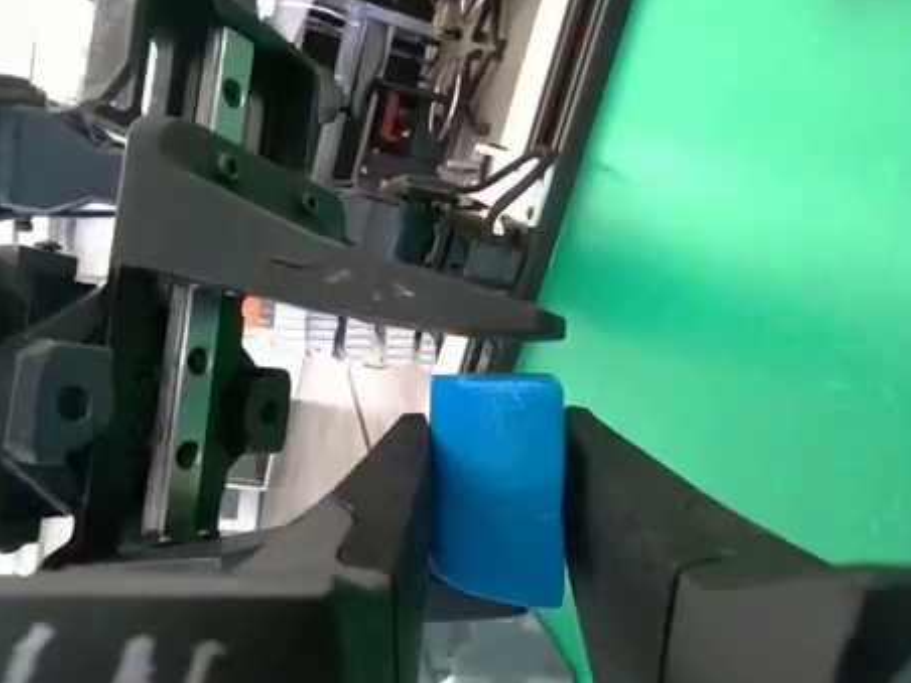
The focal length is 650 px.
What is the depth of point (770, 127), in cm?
30.6
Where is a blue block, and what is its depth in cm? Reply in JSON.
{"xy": [498, 412], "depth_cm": 9.2}
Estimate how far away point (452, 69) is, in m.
3.360
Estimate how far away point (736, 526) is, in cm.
6.6
